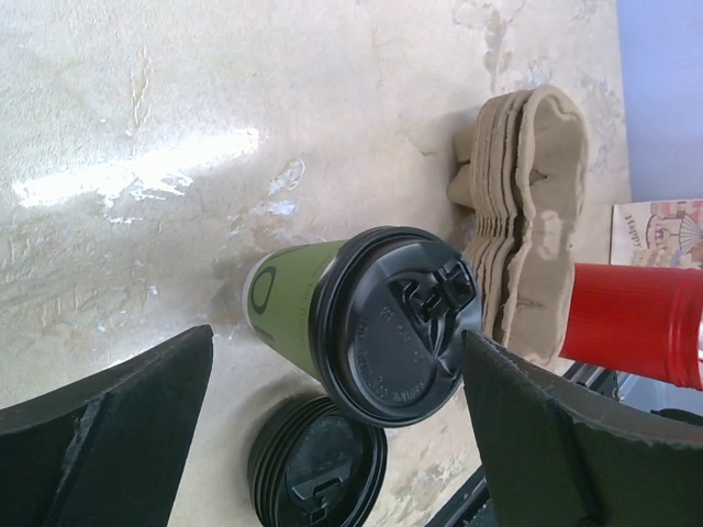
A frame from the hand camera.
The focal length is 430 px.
Query: what's the forward distance to the black lid @ [403, 301] from the fingertips along the gripper's axis
[centimetres]
Result: 2.9 cm
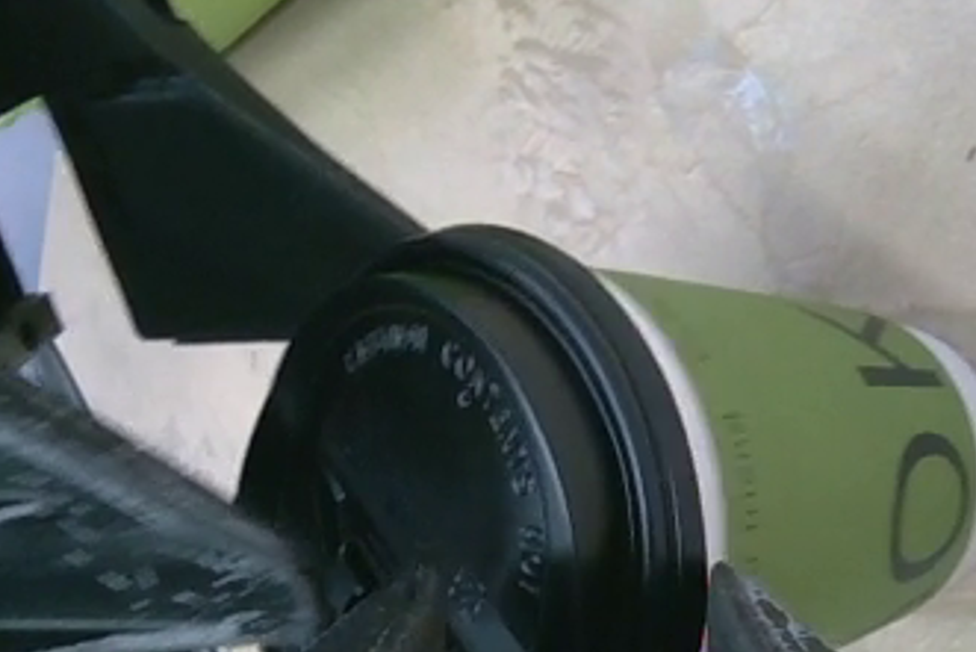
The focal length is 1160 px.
Query: what's the forward distance to the black lid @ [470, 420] from the fingertips along the gripper's axis
[centimetres]
Result: 1.8 cm
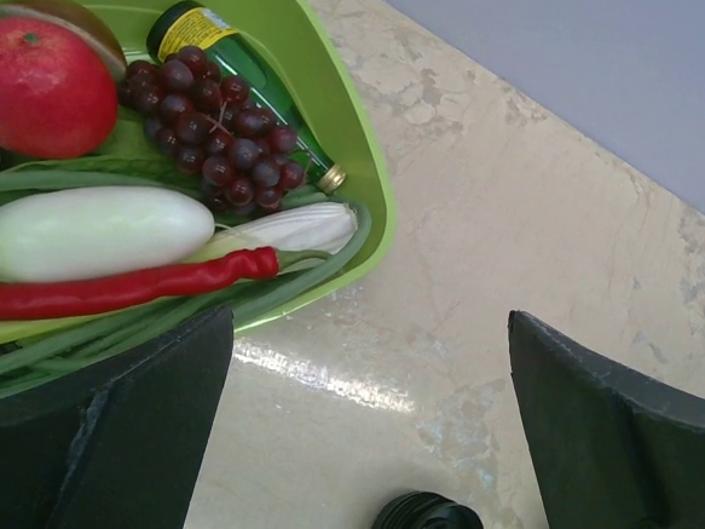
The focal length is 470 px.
Query: what's the forward distance to the black lid @ [173, 13] from the fingertips along the gripper's axis
[centimetres]
Result: 28.6 cm
